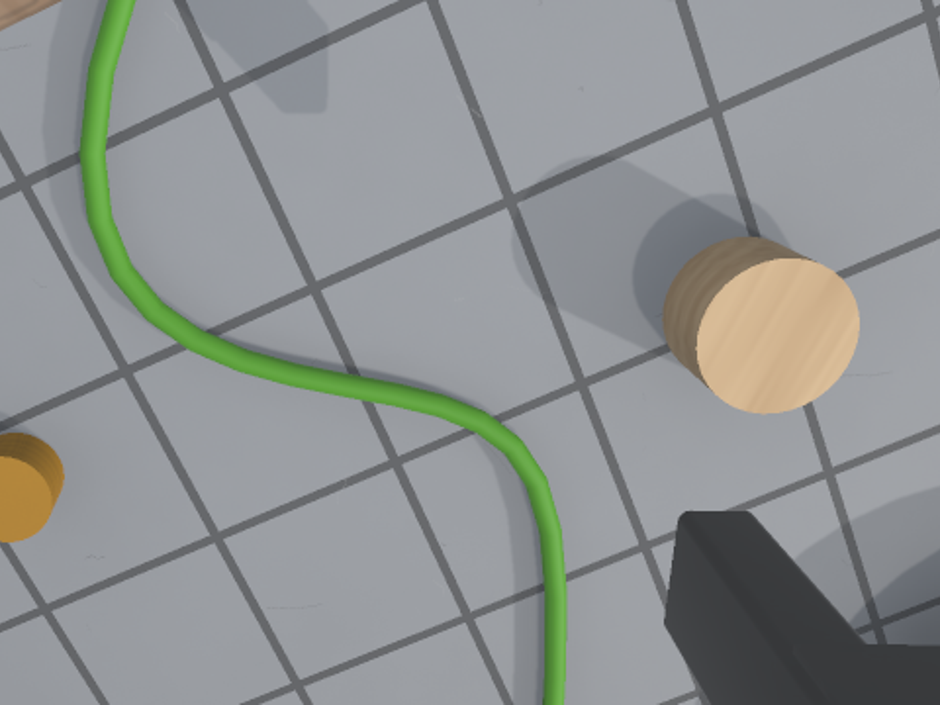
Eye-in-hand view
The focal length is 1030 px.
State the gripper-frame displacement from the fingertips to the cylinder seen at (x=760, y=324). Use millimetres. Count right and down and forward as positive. [+114, -4, +108]
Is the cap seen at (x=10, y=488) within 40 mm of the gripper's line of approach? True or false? False.
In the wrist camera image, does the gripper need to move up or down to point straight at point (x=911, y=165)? up
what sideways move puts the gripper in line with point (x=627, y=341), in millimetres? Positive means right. +89
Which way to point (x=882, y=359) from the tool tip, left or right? right
